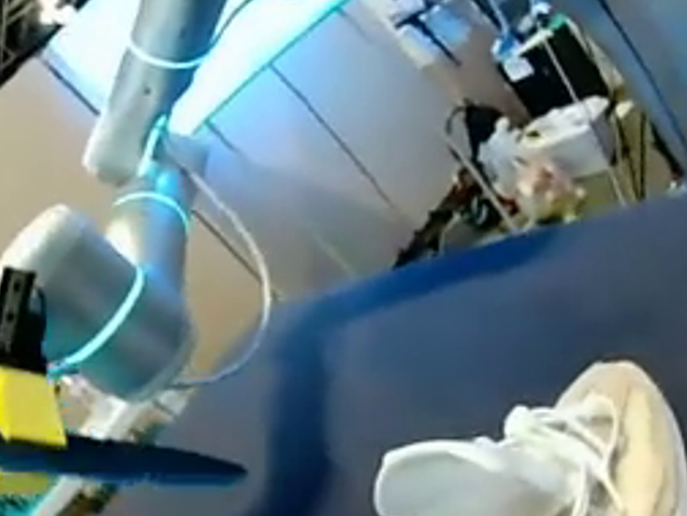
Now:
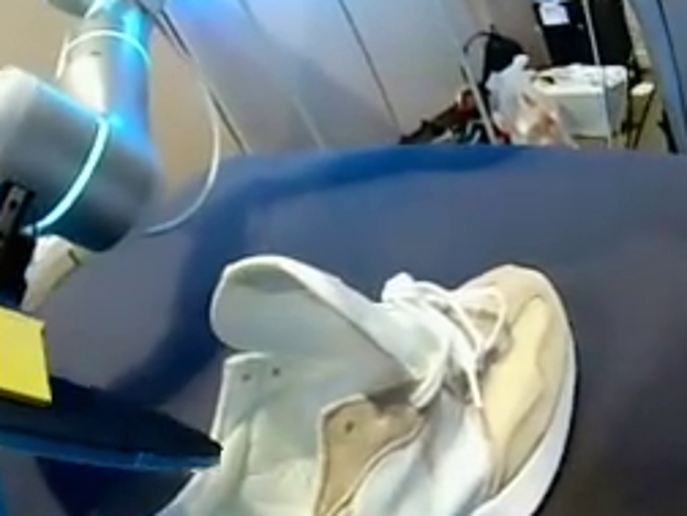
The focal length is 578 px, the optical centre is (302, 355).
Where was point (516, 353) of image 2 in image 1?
[633, 445]
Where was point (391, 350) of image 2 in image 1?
[542, 487]
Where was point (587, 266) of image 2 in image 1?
[656, 335]
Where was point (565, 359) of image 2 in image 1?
[672, 433]
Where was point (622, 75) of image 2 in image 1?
[601, 104]
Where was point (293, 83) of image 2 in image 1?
[298, 211]
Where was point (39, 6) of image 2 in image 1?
[38, 193]
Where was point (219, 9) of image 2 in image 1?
[210, 157]
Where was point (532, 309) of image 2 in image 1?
[634, 400]
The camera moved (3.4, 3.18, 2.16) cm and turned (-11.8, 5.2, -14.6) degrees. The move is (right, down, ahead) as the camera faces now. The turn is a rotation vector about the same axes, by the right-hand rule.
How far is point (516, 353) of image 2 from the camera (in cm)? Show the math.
Match in image 1: (633, 445)
Lens distortion: too large to triangulate
Depth ~ 26.5 cm
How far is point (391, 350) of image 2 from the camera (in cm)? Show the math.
Match in image 1: (542, 487)
Lens distortion: too large to triangulate
Depth ~ 22.5 cm
